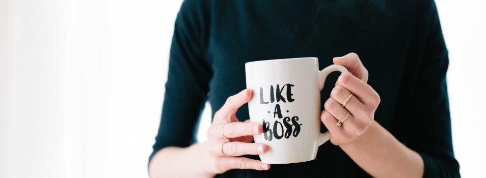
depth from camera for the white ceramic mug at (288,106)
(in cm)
Approx. 60.7 centimetres.
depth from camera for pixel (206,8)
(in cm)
Approx. 84.0 centimetres.
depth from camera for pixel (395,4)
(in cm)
Approx. 81.4 centimetres.
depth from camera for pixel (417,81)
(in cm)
Approx. 82.3 centimetres.
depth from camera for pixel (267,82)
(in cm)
Approx. 60.7 centimetres.
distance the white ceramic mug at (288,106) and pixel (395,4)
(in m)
Approx. 0.313 metres.
